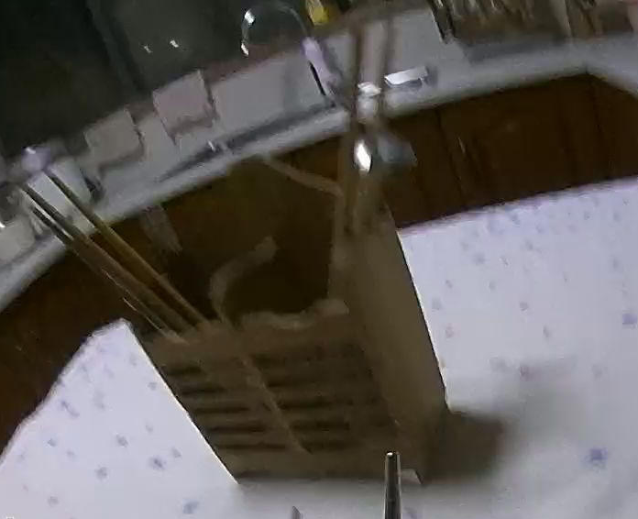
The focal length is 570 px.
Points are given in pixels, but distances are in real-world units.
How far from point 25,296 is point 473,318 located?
1.273 meters

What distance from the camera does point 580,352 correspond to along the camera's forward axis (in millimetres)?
329

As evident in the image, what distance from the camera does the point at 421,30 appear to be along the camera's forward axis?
1.636m

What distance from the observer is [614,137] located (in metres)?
1.058

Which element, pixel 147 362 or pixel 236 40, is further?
pixel 236 40

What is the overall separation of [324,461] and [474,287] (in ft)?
0.704

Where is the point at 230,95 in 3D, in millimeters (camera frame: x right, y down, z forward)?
(-303, -564, 1855)

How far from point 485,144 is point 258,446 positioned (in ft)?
3.513

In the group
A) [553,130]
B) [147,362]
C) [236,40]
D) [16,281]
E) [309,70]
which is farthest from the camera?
[236,40]

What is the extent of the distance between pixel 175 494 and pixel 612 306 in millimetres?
335

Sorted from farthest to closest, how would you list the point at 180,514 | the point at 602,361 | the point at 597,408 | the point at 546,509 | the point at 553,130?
the point at 553,130, the point at 180,514, the point at 602,361, the point at 597,408, the point at 546,509

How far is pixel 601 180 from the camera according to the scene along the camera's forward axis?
120.9cm

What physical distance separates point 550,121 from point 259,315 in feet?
3.649

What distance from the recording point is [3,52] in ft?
6.883

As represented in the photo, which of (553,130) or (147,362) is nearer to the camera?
(147,362)

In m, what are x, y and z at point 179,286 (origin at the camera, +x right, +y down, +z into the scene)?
(-0.085, 0.014, 0.337)

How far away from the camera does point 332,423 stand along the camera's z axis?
0.958 ft

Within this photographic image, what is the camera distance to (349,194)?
0.895ft

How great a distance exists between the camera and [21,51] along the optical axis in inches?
82.29

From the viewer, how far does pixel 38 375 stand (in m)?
1.290

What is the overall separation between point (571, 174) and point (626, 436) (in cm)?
109.5

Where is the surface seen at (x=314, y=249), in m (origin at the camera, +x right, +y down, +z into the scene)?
(-0.002, -0.005, 0.313)

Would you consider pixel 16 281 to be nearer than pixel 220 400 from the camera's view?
No
